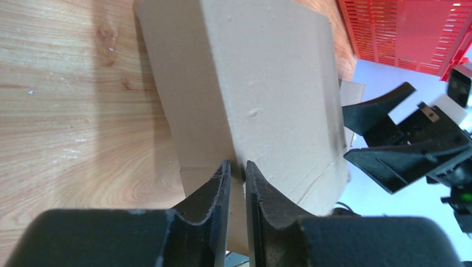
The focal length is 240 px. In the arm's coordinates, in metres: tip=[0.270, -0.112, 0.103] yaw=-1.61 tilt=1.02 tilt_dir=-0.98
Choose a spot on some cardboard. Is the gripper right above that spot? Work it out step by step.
Cardboard: pixel (241, 53)
Going straight down, the gripper lands at: (200, 149)
Offset right in the picture ~ 0.034 m
Offset up in the picture ~ 0.063 m
Picture right, in the arm's axes = (cos(yaw), sin(yaw)) = (cos(-1.61), sin(-1.61)) = (-0.039, -0.999)
Picture up, in the arm's axes = (-sin(yaw), cos(yaw)) = (0.999, -0.039)
Move = offset right * picture right + offset up * picture up = 0.034 * (-0.039, -0.999) + 0.063 * (0.999, -0.039) = (0.062, -0.036) m
New position = tip + move = (0.270, -0.112) + (0.062, -0.036) = (0.332, -0.148) m
Length of the move = sqrt(0.062**2 + (-0.036)**2) = 0.072 m
Lined up (within 0.02 m)? 0.072 >= 0.02, so no
